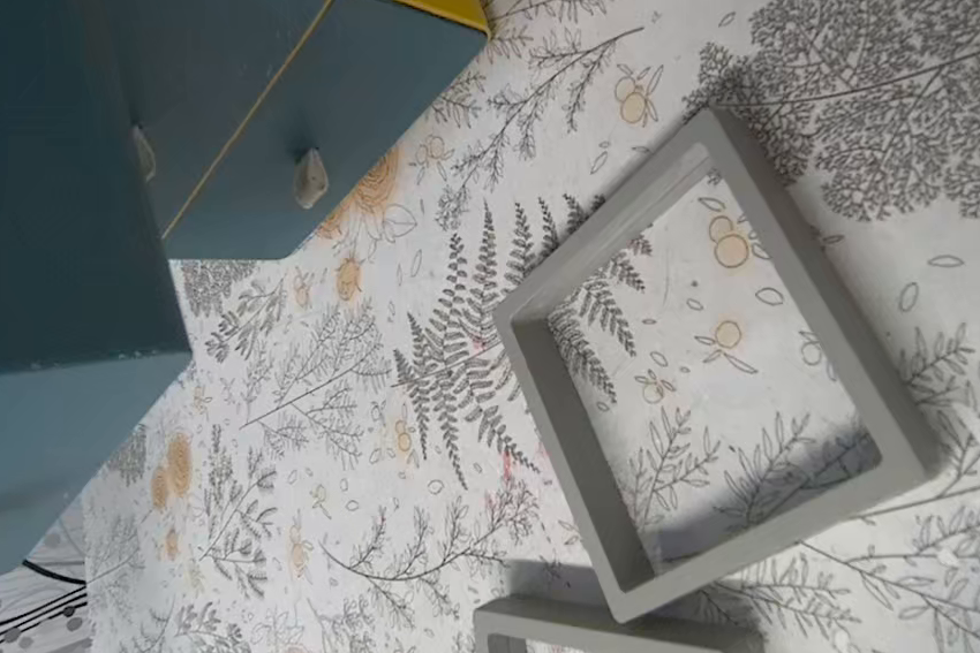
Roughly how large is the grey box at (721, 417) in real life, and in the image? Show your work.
True size ≈ 10.8 cm
Edges: (615, 192), (783, 548)
Apparent size = √((783 − 615)² + (548 − 192)²) = 394 px
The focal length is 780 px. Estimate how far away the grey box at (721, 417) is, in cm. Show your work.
Distance = focal length × true size / apparent size = 780 × 10.8 / 394 = 21.4 cm
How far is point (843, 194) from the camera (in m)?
0.216
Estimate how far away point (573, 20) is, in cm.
28.5
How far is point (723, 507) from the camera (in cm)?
24.2
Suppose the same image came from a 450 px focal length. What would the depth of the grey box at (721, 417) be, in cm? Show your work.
Distance = focal length × true size / apparent size = 450 × 10.8 / 394 = 12.3 cm
